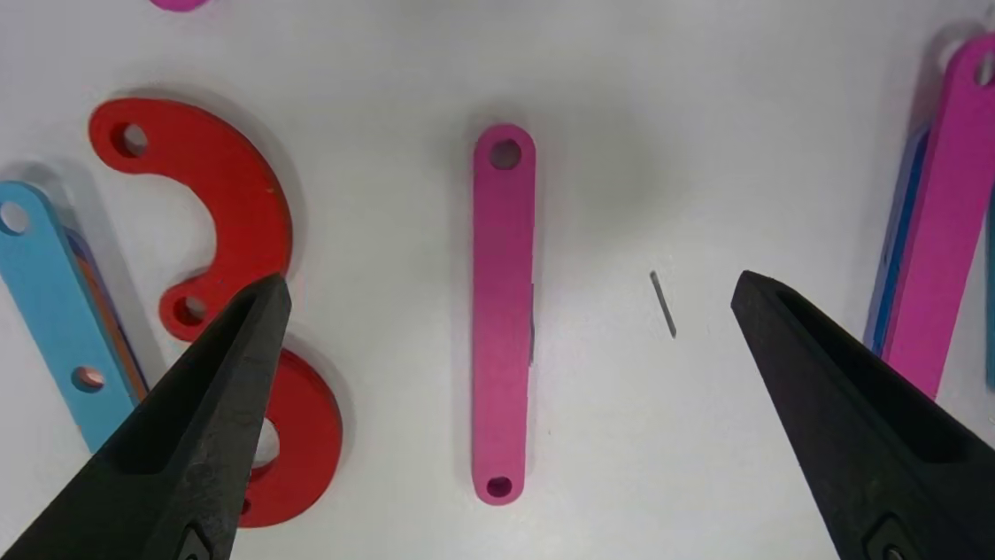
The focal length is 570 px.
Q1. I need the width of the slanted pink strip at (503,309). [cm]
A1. 2 cm

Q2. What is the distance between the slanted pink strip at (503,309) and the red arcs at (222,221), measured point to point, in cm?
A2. 9 cm

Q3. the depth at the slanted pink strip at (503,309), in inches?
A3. 7 in

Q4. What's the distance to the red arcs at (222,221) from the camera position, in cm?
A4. 16 cm

